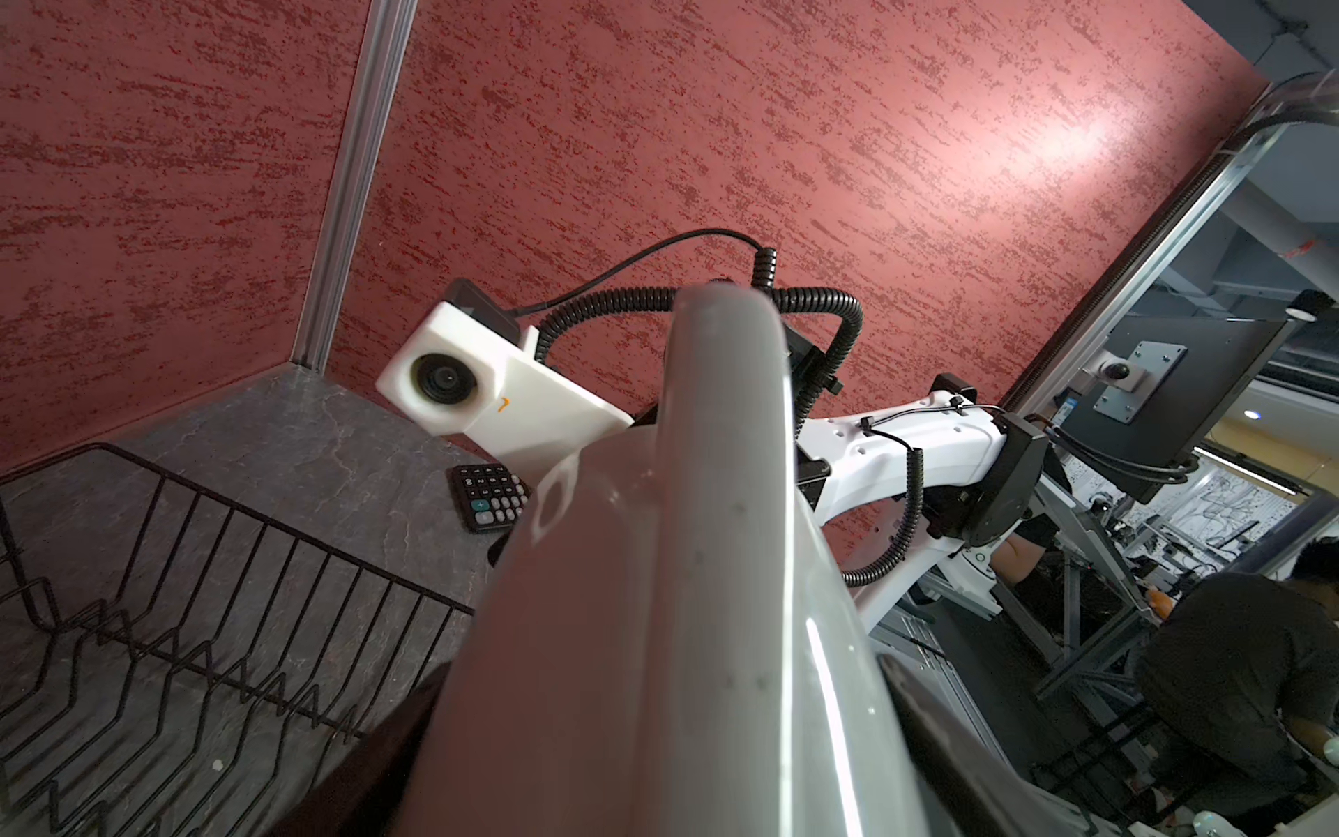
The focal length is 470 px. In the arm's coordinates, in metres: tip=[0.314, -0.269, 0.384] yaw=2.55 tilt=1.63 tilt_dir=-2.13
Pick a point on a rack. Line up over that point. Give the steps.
Rack: at (211, 649)
Going straight down, the gripper lands at: (660, 688)
Gap right in the picture ~ -0.210 m
Gap up in the picture ~ 0.203 m
Picture right, in the arm's axes = (cos(yaw), sin(yaw)) = (cos(2.55), sin(2.55)) = (-0.830, 0.558)
Picture up, in the arm's axes = (-sin(yaw), cos(yaw)) = (-0.558, -0.830)
Move = gap right * picture right + gap up * picture up = -0.210 * (-0.830, 0.558) + 0.203 * (-0.558, -0.830) = (0.061, -0.286) m
Target = tip + move = (0.314, -0.269) + (0.061, -0.286) = (0.375, -0.555) m
Length of the move = sqrt(0.061**2 + (-0.286)**2) = 0.292 m
Lined up before moving (within 0.02 m)? 0.292 >= 0.02, so no
